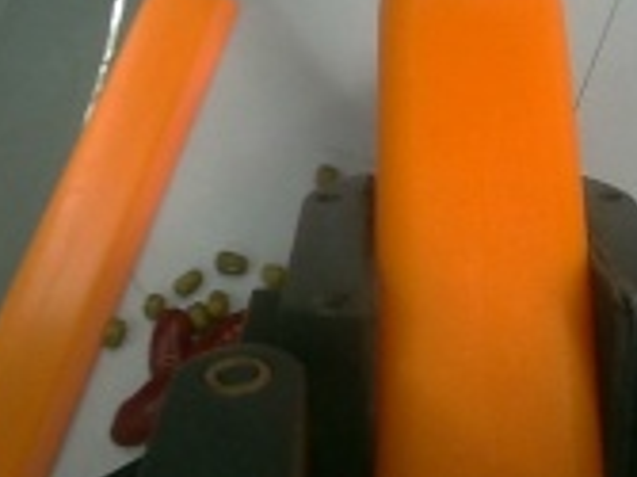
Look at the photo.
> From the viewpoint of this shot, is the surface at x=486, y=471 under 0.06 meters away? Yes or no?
no
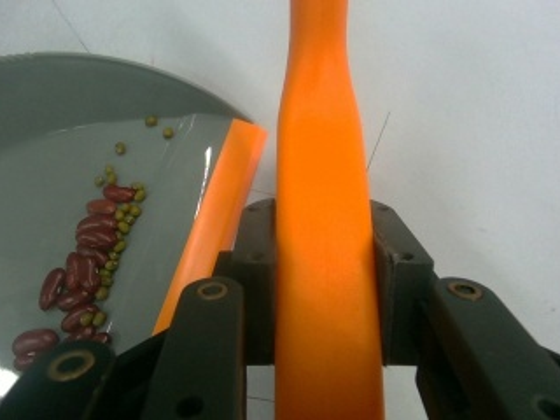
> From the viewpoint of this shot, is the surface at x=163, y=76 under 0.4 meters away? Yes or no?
yes
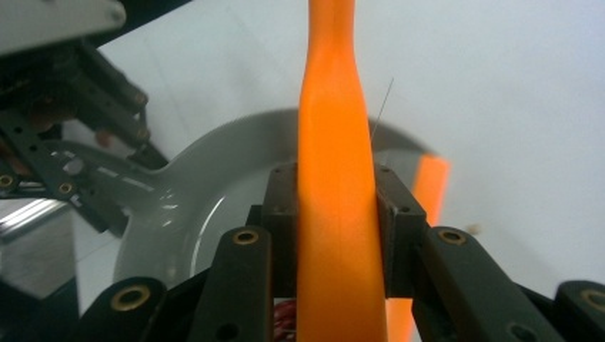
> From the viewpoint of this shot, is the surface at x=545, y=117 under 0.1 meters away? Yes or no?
no
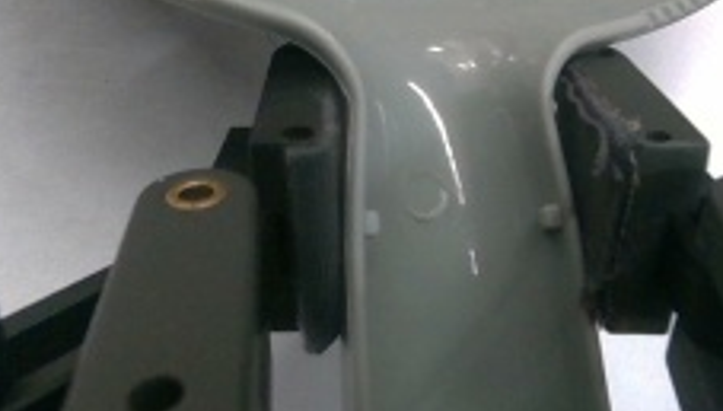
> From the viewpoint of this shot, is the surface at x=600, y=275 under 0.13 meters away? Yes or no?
yes
